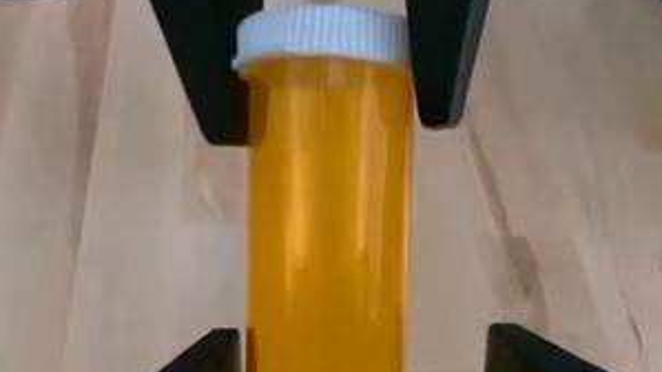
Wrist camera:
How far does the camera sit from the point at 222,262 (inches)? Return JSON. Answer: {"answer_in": 12.0}
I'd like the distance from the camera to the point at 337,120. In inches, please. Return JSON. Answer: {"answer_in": 3.8}
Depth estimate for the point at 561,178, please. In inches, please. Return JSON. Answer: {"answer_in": 13.4}
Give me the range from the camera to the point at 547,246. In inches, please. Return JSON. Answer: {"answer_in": 12.4}
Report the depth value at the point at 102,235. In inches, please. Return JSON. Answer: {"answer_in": 12.2}
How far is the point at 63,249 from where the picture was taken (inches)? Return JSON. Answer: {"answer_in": 12.0}
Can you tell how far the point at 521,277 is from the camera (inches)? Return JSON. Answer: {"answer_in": 12.0}
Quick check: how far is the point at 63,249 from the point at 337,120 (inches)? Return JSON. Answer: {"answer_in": 9.5}
